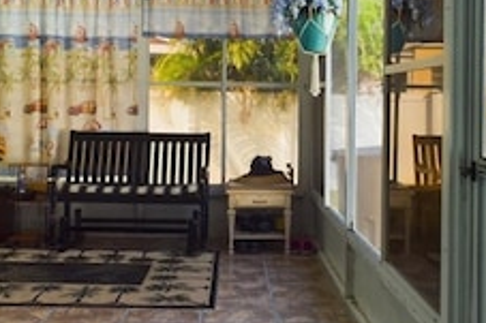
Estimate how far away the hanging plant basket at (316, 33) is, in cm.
349.8
